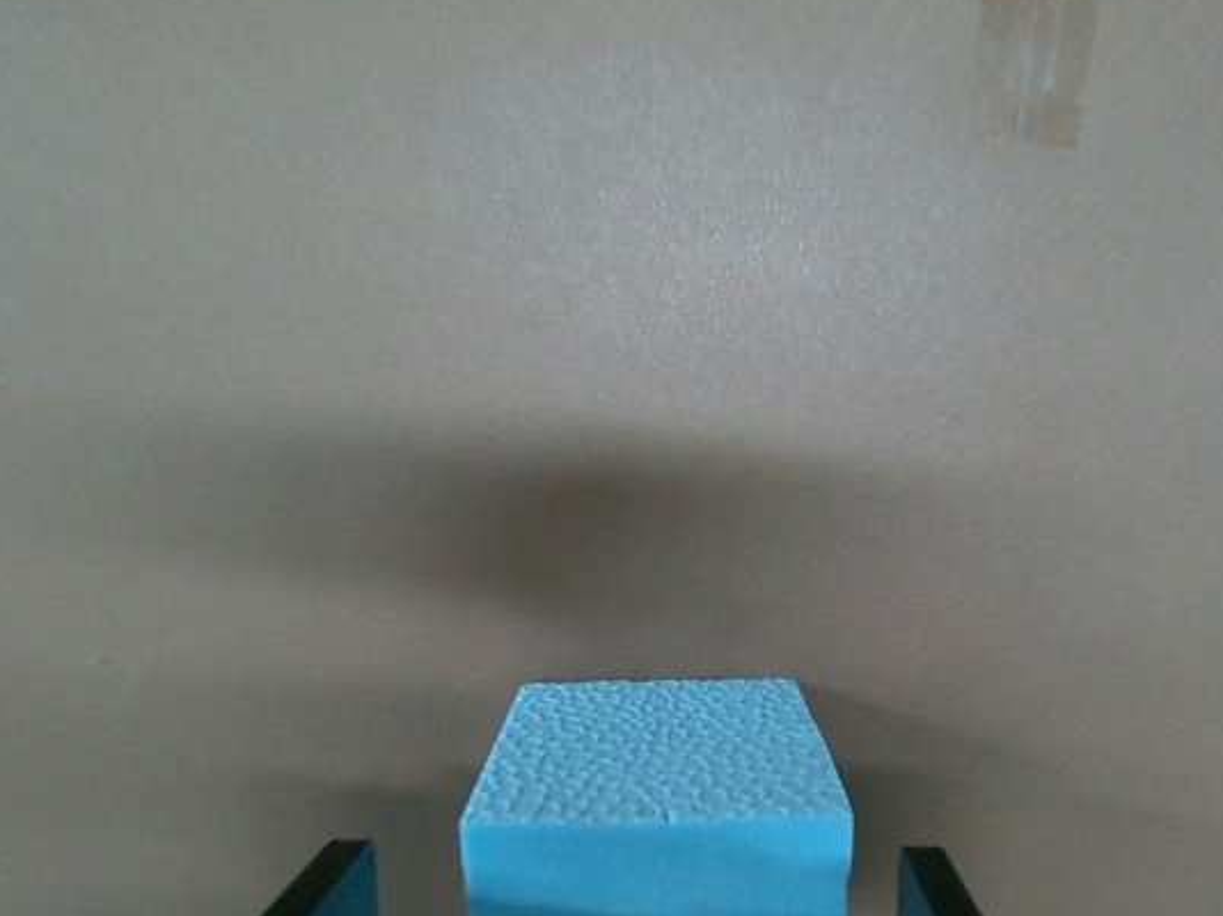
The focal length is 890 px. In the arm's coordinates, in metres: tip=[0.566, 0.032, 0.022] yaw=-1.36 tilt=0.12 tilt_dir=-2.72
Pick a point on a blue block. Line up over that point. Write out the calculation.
Blue block: pixel (656, 885)
Going straight down, the gripper lands at: (640, 862)
Error right in the image ≈ 0.004 m
Error up in the image ≈ 0.019 m (as if seen from straight overhead; perspective puts the point's pixel below the landing spot)
Image right, in the arm's axes = (cos(yaw), sin(yaw)) = (cos(-1.36), sin(-1.36)) = (0.209, -0.978)
Image up, in the arm's axes = (-sin(yaw), cos(yaw)) = (0.978, 0.209)
Move = error right × image right + error up × image up = 0.004 × (0.209, -0.978) + 0.019 × (0.978, 0.209) = (0.019, 0.000) m
New position = tip + move = (0.566, 0.032) + (0.019, 0.000) = (0.585, 0.032) m
Length of the move = √(0.019² + 0.000²) = 0.019 m
Lined up before the move (within 0.02 m)? 0.019 < 0.02, so yes
